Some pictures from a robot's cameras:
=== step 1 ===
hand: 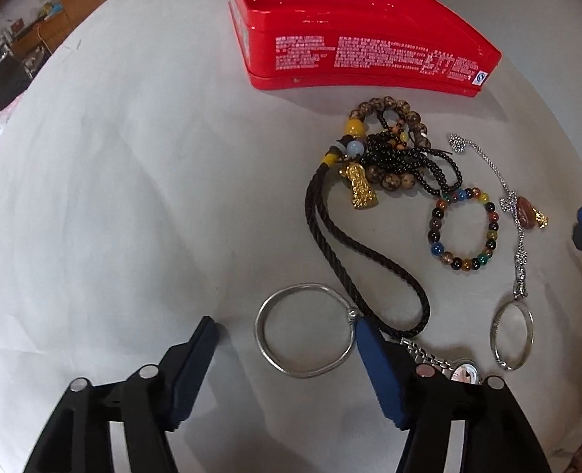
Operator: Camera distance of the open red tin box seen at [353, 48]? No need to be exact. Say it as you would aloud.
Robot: Fifteen centimetres
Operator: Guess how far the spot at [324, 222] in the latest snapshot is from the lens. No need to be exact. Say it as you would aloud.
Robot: Fourteen centimetres
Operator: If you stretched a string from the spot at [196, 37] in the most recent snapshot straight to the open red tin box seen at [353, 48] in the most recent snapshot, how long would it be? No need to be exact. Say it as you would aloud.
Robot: Eighteen centimetres
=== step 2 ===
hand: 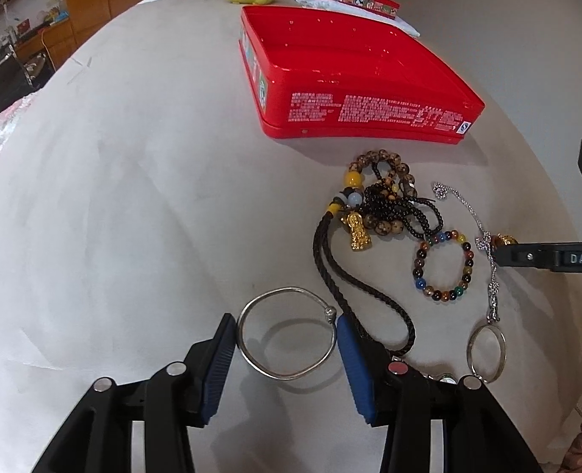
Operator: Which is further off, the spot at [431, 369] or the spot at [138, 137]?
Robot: The spot at [138, 137]
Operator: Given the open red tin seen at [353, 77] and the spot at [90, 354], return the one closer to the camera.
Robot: The spot at [90, 354]
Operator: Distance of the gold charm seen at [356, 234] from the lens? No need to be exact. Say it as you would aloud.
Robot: Seventeen centimetres
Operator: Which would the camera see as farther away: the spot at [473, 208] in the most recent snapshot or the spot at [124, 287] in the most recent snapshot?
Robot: The spot at [473, 208] in the most recent snapshot
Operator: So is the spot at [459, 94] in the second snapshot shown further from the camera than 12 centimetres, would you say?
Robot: Yes
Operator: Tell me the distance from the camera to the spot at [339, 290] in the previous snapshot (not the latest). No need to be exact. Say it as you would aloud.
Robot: Thirteen centimetres
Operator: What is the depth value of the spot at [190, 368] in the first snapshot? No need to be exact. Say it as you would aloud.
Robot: Eight centimetres
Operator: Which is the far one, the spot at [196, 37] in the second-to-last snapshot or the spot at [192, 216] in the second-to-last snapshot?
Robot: The spot at [196, 37] in the second-to-last snapshot
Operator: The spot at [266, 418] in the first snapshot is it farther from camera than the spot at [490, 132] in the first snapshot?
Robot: No
